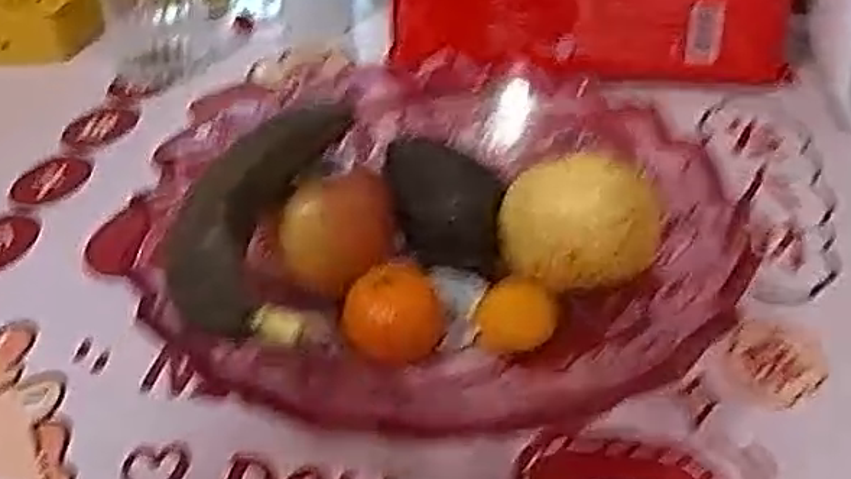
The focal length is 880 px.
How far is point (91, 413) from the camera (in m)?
0.37
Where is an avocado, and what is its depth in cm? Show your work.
Position in the image: (448, 200)
Edge pixels: (441, 266), (446, 145)
Size in pixels = sqrt((446 - 441)^2 + (266 - 145)^2) = 121 px
Actual size: about 6.0 cm
Depth = focal length * actual size / size in pixels = 880 * 6.0 / 121 = 43.6 cm
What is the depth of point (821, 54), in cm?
60.5
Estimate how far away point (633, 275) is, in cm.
38.5
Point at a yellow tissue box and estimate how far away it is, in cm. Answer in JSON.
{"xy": [38, 18], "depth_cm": 61.5}
